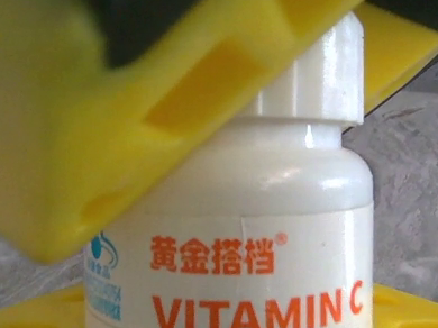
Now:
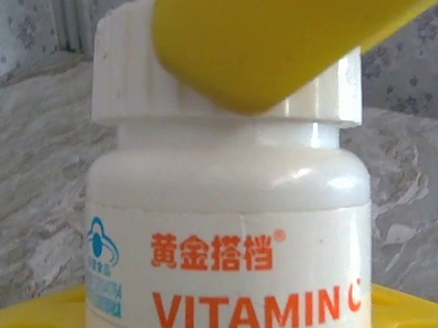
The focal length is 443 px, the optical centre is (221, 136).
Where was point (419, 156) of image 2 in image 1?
out of view
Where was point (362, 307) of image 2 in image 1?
on the gripper
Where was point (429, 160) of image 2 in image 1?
out of view
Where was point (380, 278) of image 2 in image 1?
out of view
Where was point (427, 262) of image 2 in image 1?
out of view
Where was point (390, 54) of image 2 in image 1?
out of view
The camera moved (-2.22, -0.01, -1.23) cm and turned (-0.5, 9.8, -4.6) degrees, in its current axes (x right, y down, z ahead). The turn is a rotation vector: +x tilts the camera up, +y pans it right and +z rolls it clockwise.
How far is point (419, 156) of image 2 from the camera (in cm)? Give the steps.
Same point in image 1: out of view, so can't triangulate
Depth by eye: about 48.7 cm
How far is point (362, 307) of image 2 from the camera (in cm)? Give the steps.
Same point in image 1: it moves with the camera, so can't triangulate
Depth by eye: about 6.0 cm
